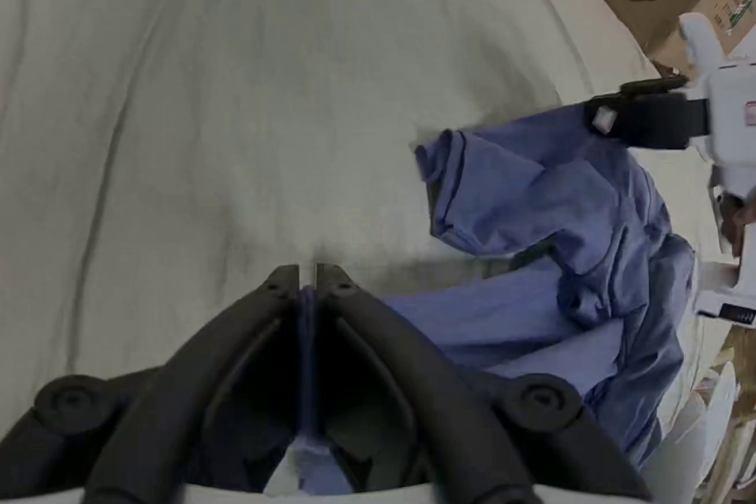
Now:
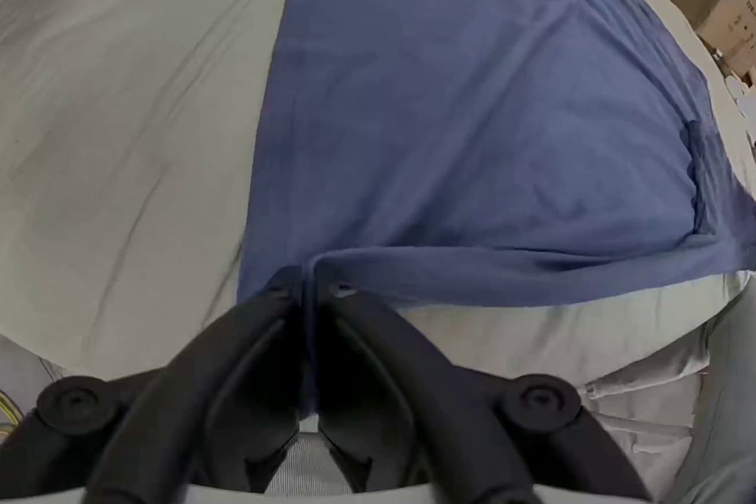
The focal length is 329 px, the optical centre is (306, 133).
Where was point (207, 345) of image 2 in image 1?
on the gripper
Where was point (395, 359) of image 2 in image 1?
on the gripper
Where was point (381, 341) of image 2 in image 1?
on the gripper
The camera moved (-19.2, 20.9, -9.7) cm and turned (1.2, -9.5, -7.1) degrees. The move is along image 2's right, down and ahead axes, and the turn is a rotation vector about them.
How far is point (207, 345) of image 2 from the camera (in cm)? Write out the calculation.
Same point in image 1: it moves with the camera, so can't triangulate
Depth ≈ 6.4 cm
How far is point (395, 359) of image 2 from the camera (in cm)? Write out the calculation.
Same point in image 1: it moves with the camera, so can't triangulate
Depth ≈ 5.9 cm
